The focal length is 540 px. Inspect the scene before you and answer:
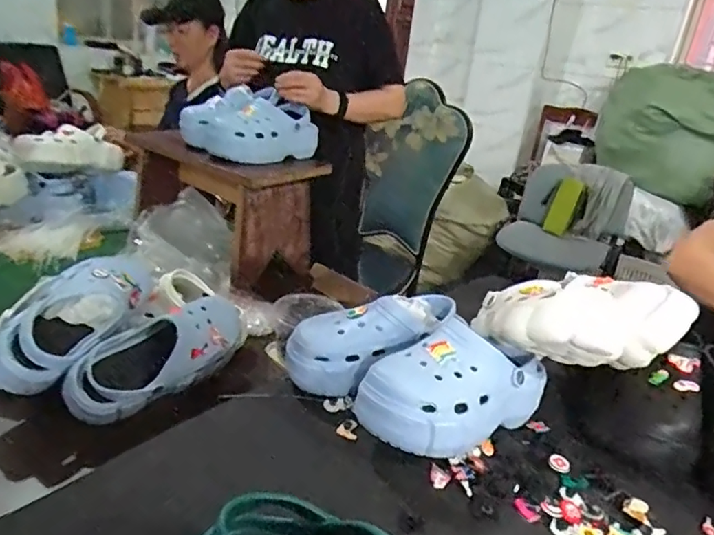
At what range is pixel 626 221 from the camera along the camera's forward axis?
2.397 meters

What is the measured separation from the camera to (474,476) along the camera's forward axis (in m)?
0.570

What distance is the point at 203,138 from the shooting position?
3.469 ft

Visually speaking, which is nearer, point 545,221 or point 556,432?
point 556,432

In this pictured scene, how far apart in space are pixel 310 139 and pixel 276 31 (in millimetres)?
323

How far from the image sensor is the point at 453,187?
265.2cm

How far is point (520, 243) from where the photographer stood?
8.073ft

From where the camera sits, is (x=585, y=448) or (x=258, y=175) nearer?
(x=585, y=448)

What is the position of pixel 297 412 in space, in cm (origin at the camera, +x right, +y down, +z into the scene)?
(-7.0, 17.2, 63.3)

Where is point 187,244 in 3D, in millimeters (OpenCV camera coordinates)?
(-400, -54, 1264)

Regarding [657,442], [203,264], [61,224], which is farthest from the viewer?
[61,224]

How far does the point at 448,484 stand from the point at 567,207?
2130mm

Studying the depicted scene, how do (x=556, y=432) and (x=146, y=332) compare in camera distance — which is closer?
(x=556, y=432)

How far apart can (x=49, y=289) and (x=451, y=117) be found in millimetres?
1499

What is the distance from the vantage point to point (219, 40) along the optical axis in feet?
6.174

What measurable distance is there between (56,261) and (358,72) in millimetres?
810

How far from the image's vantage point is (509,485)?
57.0 centimetres

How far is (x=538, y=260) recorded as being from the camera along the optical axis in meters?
2.467

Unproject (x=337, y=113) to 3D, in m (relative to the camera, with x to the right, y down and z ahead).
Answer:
(-0.046, -0.358, 1.247)

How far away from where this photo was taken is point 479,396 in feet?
1.902

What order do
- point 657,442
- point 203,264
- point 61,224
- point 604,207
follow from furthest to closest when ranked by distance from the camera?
point 604,207 > point 61,224 > point 203,264 > point 657,442

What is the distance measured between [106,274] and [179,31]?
1.304m

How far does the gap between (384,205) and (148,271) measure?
118.4cm
